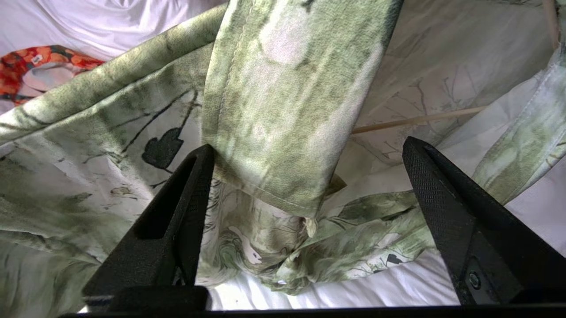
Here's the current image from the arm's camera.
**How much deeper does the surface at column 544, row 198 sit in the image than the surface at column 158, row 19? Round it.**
19 centimetres.

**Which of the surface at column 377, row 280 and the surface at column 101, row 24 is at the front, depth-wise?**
The surface at column 377, row 280.

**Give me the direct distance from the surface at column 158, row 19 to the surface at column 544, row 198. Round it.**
143 centimetres.

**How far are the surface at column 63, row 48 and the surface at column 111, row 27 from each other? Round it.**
15 centimetres.

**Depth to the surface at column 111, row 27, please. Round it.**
81 centimetres.

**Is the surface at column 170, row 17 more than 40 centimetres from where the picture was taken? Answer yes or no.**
Yes.

